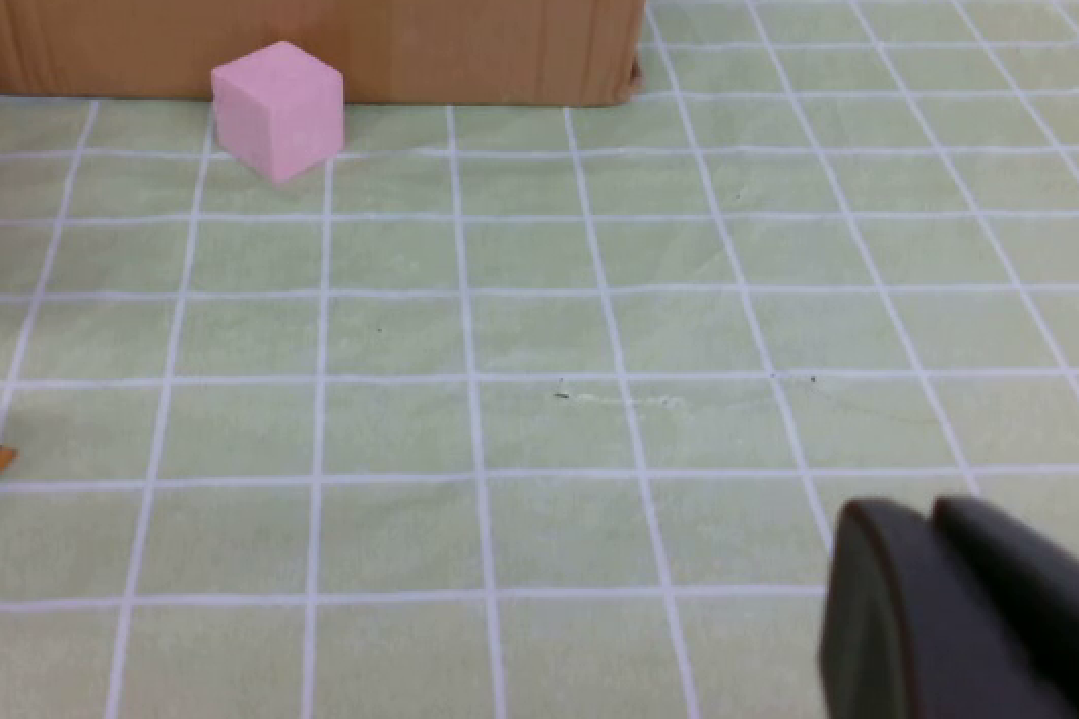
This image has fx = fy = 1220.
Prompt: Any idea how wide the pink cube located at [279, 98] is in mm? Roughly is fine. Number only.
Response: 47

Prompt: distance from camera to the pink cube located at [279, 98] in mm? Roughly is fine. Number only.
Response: 407

